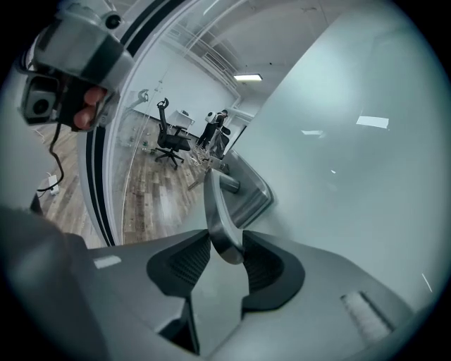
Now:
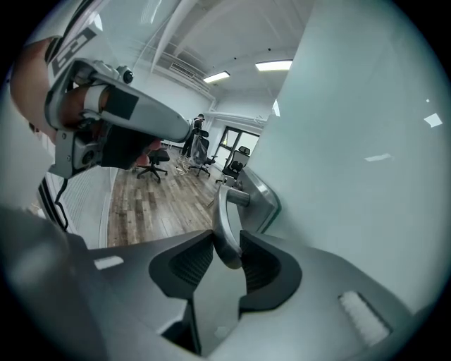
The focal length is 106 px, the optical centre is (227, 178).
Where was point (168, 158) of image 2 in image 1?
[188, 148]
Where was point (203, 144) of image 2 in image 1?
[222, 141]
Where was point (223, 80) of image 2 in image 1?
[253, 82]
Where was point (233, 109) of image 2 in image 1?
[256, 112]
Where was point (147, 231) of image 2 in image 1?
[163, 216]
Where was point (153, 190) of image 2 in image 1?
[170, 176]
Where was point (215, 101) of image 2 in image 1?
[239, 98]
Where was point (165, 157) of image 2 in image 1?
[186, 147]
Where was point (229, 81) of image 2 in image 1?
[259, 84]
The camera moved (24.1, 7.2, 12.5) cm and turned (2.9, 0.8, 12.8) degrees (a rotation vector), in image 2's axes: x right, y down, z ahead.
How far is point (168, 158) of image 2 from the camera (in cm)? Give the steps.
Match in image 1: (188, 148)
Lens distortion: too large to triangulate
Depth by eye ≈ 177.4 cm
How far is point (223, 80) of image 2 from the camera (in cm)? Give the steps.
Match in image 1: (253, 82)
Lens distortion: too large to triangulate
Depth by eye ≈ 285.7 cm
